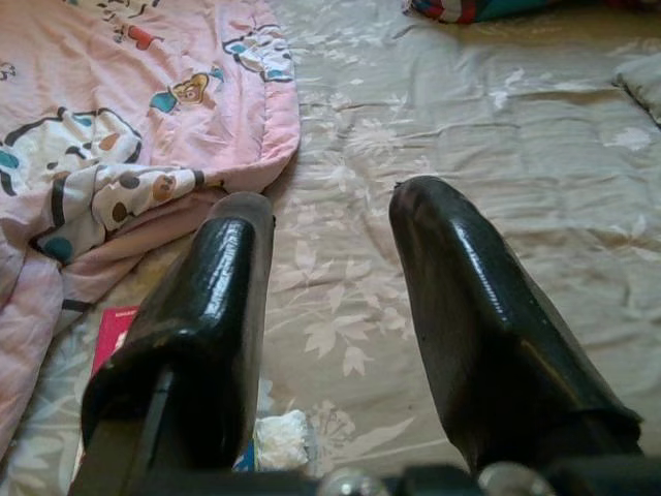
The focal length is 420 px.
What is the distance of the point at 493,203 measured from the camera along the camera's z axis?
1.731 ft

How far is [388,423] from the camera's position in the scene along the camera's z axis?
35.3 centimetres

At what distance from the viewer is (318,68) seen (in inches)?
28.10

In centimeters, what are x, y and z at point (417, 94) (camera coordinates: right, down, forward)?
(14.5, -24.7, 67.3)

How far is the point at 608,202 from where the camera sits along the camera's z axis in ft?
1.753

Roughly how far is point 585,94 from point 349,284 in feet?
1.829

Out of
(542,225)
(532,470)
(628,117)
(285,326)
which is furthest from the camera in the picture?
(628,117)

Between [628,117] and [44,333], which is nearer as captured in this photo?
[44,333]

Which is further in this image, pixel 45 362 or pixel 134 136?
pixel 134 136

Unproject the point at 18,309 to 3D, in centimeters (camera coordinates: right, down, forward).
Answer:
(-26.1, 5.3, 34.8)

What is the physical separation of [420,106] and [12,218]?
1.799 feet

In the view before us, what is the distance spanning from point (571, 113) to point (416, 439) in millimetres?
578

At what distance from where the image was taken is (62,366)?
0.369 meters

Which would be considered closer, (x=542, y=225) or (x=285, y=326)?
(x=285, y=326)

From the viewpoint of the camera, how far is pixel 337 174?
550 mm

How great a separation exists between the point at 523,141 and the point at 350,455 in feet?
1.651

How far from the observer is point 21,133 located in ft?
1.751

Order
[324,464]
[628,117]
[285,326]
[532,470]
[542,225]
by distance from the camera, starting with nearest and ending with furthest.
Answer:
[532,470]
[324,464]
[285,326]
[542,225]
[628,117]

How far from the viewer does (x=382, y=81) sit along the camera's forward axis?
2.284ft

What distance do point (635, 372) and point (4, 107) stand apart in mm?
797

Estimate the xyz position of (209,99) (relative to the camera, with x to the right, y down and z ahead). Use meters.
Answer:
(-0.176, -0.216, 0.610)

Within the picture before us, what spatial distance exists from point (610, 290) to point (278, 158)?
0.404 meters

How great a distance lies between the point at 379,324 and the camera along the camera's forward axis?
0.412m
